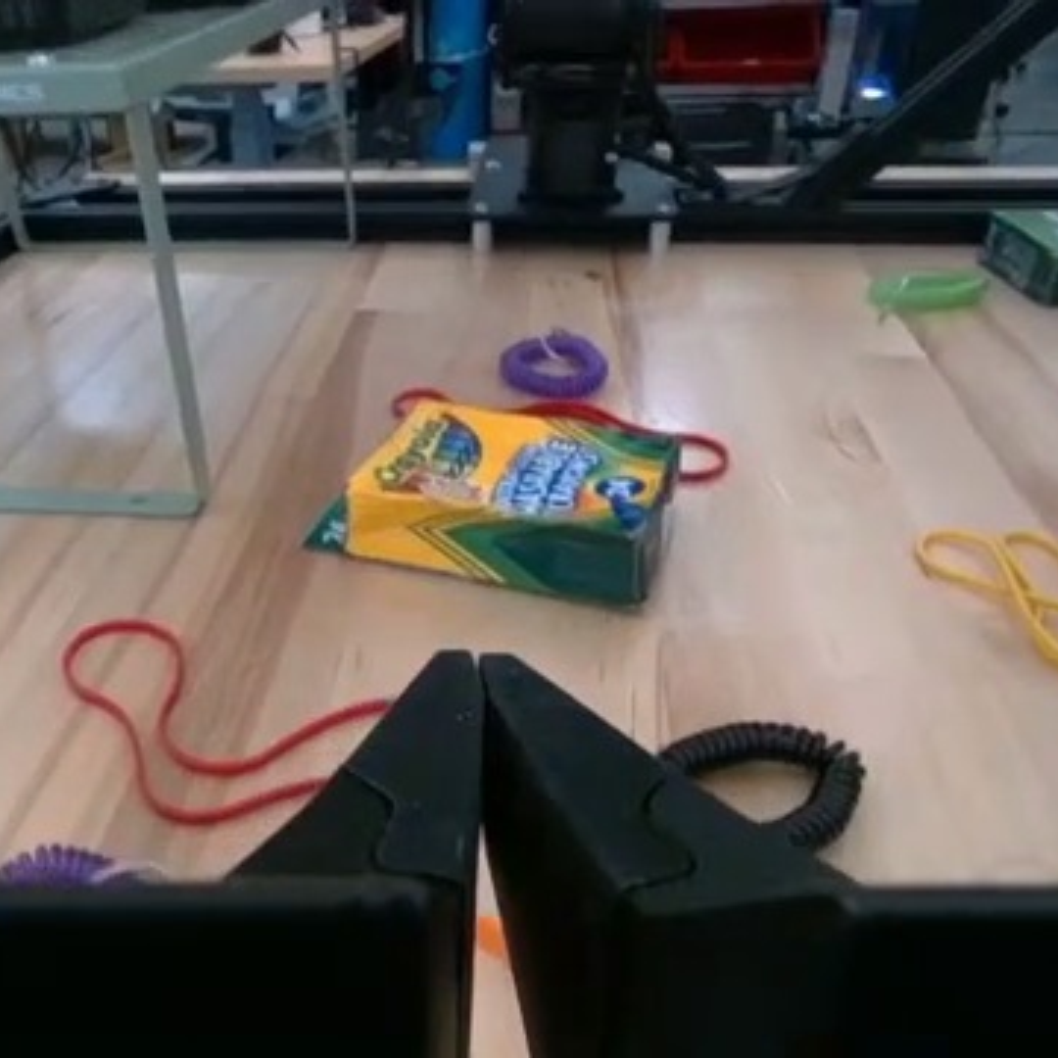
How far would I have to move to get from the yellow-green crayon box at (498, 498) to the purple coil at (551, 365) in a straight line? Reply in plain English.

Measured point to point, the yellow-green crayon box at (498, 498) and the purple coil at (551, 365) are 5.8 inches apart.

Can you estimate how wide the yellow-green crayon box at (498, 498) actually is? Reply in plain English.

Edge to edge, the yellow-green crayon box at (498, 498) spans 4.0 inches.

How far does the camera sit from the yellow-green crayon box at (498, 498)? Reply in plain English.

Along the camera's viewing axis, the yellow-green crayon box at (498, 498) is 12.1 inches out.

